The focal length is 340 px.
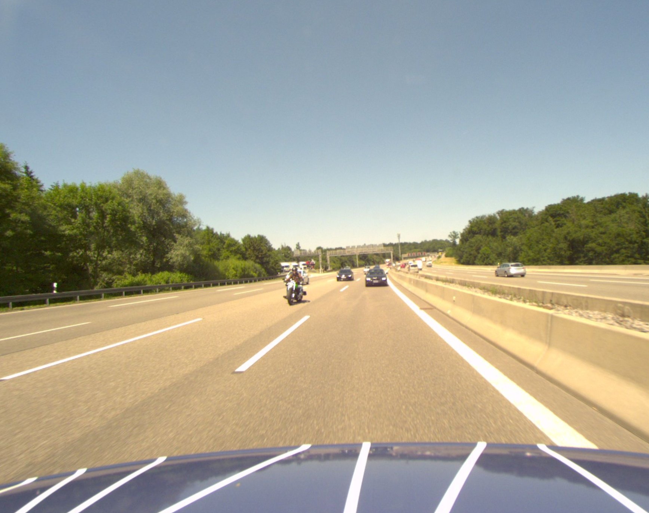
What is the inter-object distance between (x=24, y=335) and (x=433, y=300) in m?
13.0

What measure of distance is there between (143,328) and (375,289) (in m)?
15.1

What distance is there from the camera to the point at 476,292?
37.4 ft

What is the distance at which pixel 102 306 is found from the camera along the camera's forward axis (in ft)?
68.6

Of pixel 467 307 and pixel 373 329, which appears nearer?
pixel 467 307

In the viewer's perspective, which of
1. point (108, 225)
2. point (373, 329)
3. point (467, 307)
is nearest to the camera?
point (467, 307)

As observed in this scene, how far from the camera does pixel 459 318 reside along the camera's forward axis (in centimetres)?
856

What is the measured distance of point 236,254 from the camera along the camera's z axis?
7875 centimetres

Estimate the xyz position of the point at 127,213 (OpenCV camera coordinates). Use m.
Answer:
(-17.19, -3.74, 33.30)

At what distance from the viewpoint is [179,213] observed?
158 ft

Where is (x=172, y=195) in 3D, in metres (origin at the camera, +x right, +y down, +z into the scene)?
(-19.99, -8.12, 49.75)

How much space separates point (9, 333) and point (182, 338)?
6572 mm

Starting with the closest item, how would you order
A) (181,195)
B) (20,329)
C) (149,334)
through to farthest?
(149,334), (20,329), (181,195)

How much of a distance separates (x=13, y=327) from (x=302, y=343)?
11.7m

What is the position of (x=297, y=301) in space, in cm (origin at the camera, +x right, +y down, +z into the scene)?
(-108, 207, 1562)

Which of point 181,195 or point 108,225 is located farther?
point 181,195

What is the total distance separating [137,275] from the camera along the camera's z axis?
40.3 meters

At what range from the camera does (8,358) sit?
7892 mm

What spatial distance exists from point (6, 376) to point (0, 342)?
16.2 feet

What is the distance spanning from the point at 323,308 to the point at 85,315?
10.3m

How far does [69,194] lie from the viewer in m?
30.6

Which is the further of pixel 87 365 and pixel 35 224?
pixel 35 224

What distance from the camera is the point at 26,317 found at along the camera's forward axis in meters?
16.8
